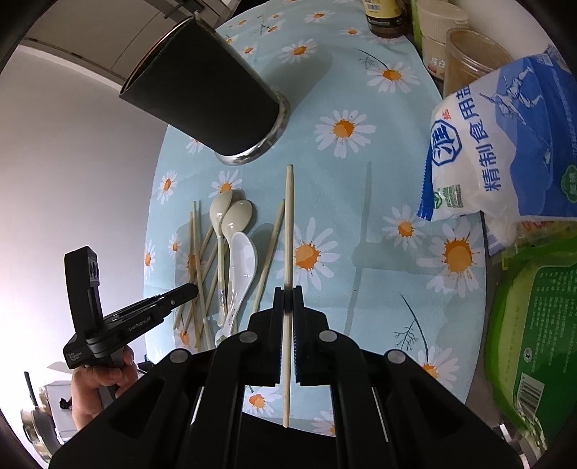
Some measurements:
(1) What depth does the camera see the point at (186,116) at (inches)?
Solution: Looks like 6.7 in.
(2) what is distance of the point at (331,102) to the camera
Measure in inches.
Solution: Its depth is about 8.3 in.
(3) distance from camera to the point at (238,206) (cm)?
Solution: Its depth is about 23.1 cm.
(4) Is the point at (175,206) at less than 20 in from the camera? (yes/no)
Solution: yes
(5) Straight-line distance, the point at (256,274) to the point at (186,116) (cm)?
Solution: Somewhere around 17.2 cm.
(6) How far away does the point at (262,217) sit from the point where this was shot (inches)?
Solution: 9.1 in, roughly.
